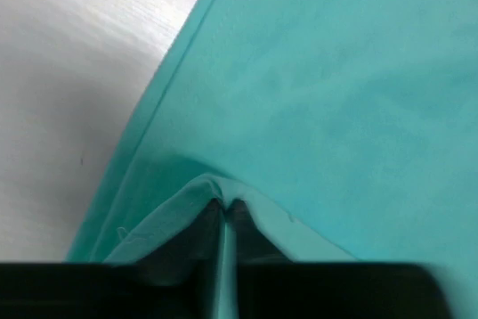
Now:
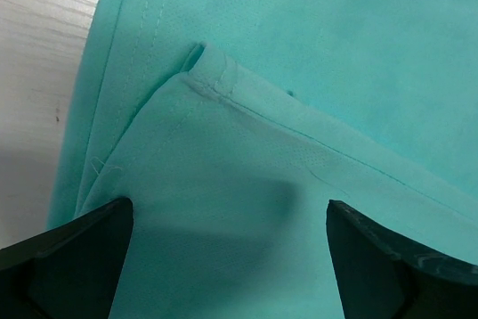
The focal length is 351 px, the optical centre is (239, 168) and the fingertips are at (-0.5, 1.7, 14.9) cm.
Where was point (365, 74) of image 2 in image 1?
[343, 164]
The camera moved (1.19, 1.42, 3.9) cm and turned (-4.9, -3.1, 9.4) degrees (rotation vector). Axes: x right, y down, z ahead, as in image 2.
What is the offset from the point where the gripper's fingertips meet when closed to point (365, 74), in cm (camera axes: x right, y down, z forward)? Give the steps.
In image 1: (343, 164)
Lens distortion: small
Corrected for the turn = (343, 164) rotated by (4.9, 3.1, -9.4) degrees = (360, 115)
Disparity in y = 115 - 74 = 41 px
Pixels from centre = 115 - 168 = -53 px
Depth = (focal length * move down - pixels from centre * move ahead) / disparity = (351 * 1.42 - (-53) * 3.9) / 41 = (498.42 - (-206.7)) / 41 = 705.12 / 41 = 17.2 cm
Right of the camera = (x - centre x) * depth / focal length = (365 - 239) * 17.2 / 351 = 6.2 cm
Down from the camera = (y - centre y) * depth / focal length = (74 - 168) * 17.2 / 351 = -4.6 cm
From the fingertips = (right, down, depth) - fingertips = (6.2, -4.6, 17.2) - (-0.5, 1.7, 14.9) = (6.7, -6.3, 2.3) cm
Between the fingers? no
